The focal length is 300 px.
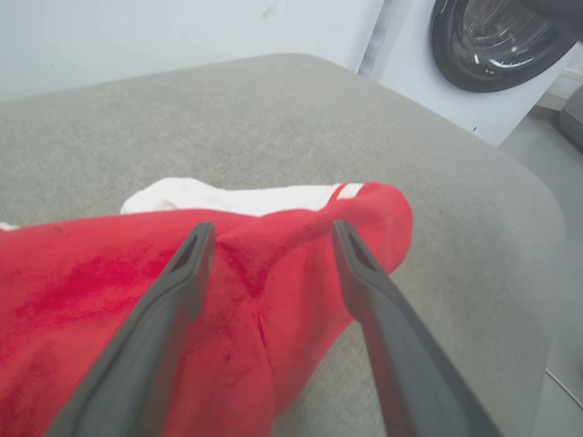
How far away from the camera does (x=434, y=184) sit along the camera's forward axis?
294mm

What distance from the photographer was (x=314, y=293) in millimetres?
132

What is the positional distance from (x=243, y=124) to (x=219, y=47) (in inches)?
16.26

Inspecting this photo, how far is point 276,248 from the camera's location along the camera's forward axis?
0.13 metres

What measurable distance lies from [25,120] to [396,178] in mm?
318

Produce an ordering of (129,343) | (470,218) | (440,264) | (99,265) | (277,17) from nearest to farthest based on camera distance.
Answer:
(129,343) < (99,265) < (440,264) < (470,218) < (277,17)

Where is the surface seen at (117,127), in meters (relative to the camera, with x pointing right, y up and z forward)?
(-0.143, 0.075, 0.236)

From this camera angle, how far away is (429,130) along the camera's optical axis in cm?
37.1

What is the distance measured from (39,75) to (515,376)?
0.63 m

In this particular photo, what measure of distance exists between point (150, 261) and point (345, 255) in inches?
3.44

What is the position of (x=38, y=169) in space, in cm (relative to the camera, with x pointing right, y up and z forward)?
(-17.1, 3.3, 19.0)

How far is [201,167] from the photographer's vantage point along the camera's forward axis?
22.5cm

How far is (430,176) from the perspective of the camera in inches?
11.81

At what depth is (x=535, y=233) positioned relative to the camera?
0.29 metres

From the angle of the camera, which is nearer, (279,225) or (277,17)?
(279,225)

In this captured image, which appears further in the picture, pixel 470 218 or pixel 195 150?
pixel 470 218

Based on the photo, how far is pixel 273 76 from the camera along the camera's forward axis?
375 millimetres
